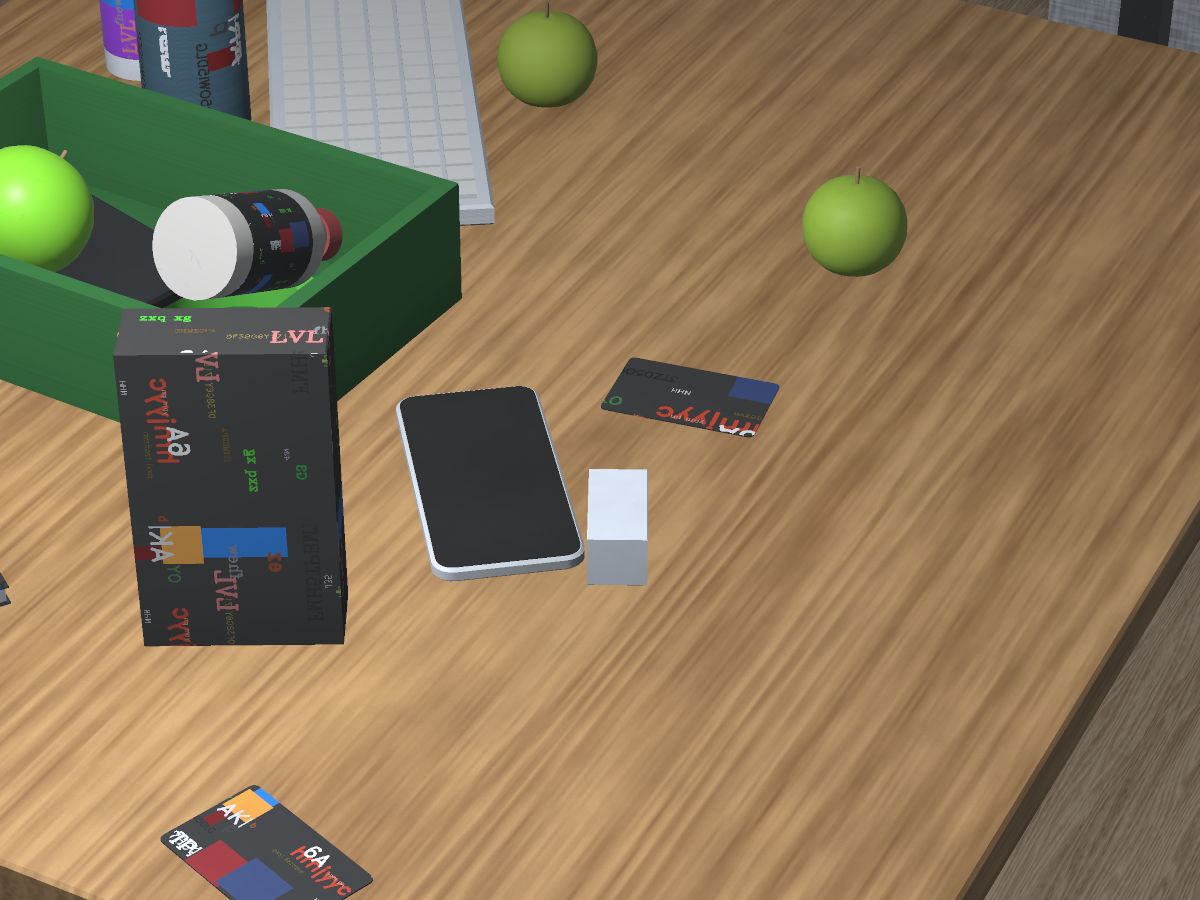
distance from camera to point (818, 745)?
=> around 1.36 metres
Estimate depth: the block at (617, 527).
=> around 1.45 metres
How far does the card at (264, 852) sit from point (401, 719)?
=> around 0.11 metres
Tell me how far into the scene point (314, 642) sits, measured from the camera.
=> around 1.42 metres
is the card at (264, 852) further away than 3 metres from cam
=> no
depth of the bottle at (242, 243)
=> around 1.55 metres
